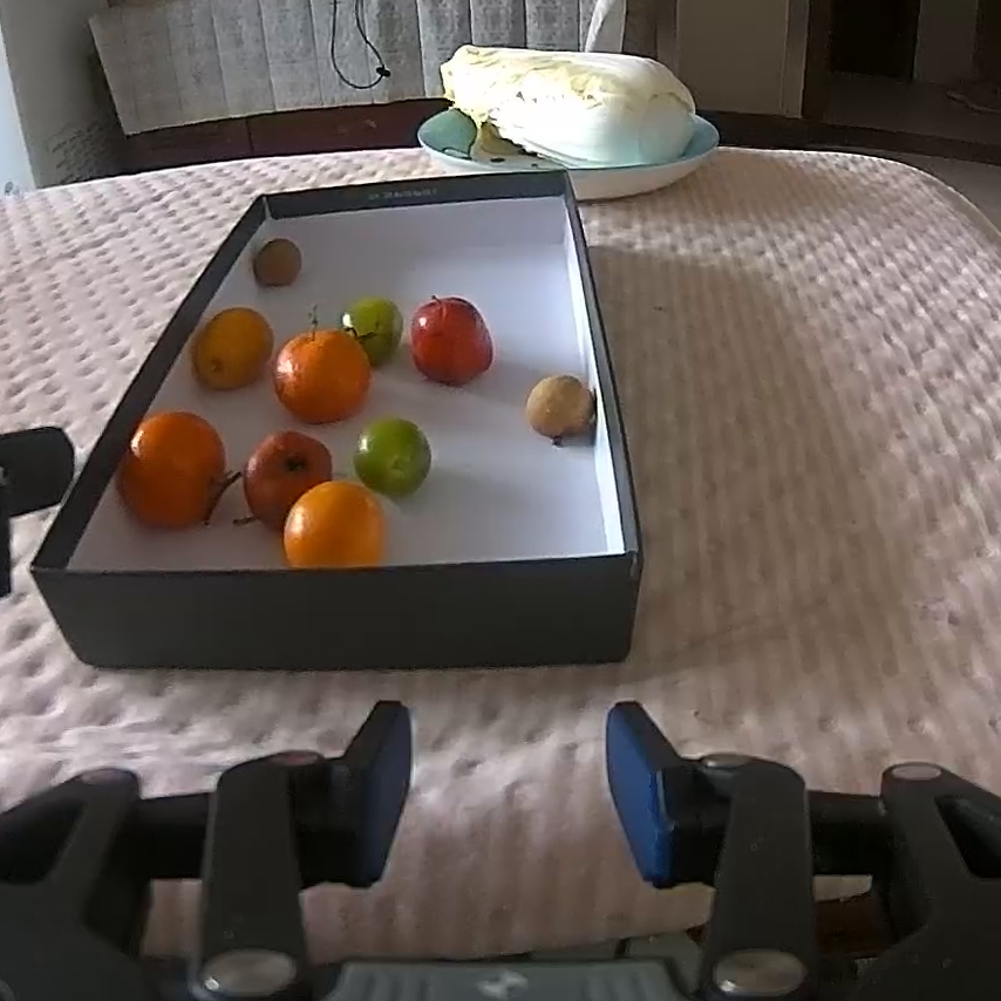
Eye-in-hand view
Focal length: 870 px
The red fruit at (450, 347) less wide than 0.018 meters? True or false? false
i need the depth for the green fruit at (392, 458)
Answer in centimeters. approx. 28.9 centimeters
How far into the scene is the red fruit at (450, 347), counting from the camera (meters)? approx. 0.340 meters
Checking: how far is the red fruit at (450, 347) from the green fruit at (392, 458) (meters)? approx. 0.071 meters
